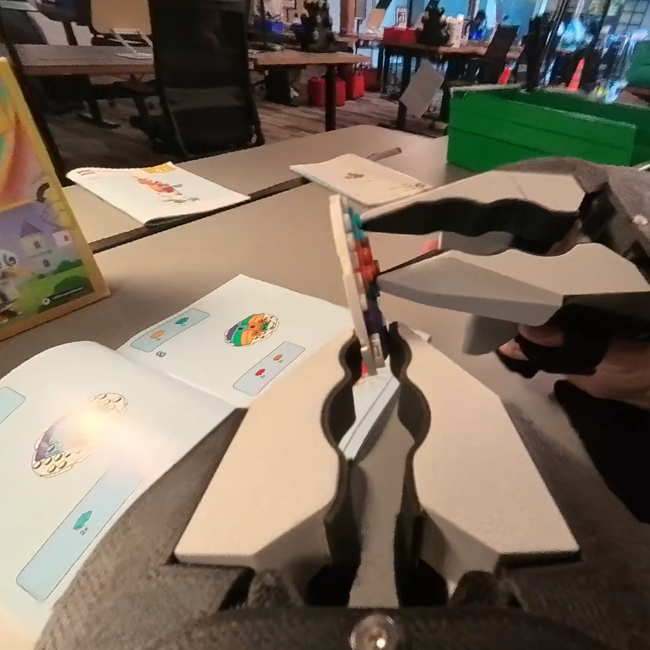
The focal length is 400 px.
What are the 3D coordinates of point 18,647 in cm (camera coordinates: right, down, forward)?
(-10.5, 11.3, 14.3)

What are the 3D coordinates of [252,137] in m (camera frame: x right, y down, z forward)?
(-0.349, -0.974, 2.325)

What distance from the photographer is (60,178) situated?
2.009 meters

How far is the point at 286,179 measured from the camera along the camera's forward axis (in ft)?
1.890

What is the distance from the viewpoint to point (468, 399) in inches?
3.61

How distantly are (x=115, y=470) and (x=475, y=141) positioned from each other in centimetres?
64.8

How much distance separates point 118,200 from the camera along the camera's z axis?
47.8 cm

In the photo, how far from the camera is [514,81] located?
3.913m

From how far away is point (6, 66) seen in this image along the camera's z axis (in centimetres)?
24.9

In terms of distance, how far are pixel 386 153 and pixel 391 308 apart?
48.5 cm

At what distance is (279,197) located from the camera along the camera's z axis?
517mm

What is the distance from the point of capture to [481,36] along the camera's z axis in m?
4.877

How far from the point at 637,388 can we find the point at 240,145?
2.376 m

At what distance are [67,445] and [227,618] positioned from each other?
0.174 metres

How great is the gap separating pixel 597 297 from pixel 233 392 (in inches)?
7.47

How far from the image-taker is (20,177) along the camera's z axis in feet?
0.874

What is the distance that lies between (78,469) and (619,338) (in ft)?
0.813

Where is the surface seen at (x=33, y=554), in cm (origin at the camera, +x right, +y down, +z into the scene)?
(-11.1, 9.0, 16.4)
